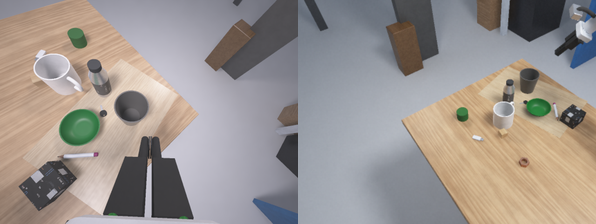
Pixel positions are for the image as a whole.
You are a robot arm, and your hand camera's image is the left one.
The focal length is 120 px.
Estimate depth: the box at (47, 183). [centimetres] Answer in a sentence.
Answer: The estimated depth of the box at (47, 183) from the camera is 24.7 cm.
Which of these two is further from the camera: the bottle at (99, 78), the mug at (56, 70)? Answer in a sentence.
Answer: Of the two, the bottle at (99, 78) and the mug at (56, 70), the farther is the mug.
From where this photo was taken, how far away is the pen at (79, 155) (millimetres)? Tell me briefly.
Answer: The depth of the pen at (79, 155) is 310 mm.
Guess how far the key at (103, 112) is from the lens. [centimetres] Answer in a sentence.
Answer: The estimated depth of the key at (103, 112) from the camera is 36.5 cm.
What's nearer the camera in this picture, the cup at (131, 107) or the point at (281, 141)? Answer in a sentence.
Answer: Of the cup at (131, 107) and the point at (281, 141), nearest the camera position is the cup at (131, 107).
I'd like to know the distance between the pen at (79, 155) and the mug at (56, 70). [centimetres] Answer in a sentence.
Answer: The distance of the pen at (79, 155) from the mug at (56, 70) is about 26.6 cm.
